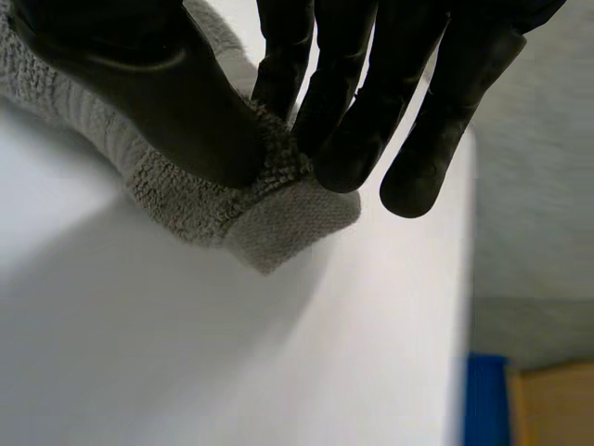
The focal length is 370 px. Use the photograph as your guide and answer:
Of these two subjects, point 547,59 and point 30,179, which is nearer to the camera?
point 30,179

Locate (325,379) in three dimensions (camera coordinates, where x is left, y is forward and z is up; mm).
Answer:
(-19, 219, -96)

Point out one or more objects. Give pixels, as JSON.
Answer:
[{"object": "towel", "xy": [268, 217]}]

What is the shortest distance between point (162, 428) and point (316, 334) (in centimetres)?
10.2

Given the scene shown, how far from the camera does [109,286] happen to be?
15.9 centimetres

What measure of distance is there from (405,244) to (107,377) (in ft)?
0.801

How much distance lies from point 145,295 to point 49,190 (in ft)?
0.201

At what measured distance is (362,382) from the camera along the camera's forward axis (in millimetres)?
237

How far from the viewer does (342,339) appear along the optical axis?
238 mm

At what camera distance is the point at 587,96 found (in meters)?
0.544

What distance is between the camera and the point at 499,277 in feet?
2.508

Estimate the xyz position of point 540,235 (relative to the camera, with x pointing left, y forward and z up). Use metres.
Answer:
(-0.464, 0.682, -0.029)

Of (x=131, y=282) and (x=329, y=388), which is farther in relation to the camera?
(x=329, y=388)

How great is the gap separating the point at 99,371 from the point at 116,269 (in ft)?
0.138

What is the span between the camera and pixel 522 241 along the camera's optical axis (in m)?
0.701

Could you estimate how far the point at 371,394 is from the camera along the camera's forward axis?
239 mm

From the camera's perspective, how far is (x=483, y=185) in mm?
677

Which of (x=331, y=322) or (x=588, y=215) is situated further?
(x=588, y=215)
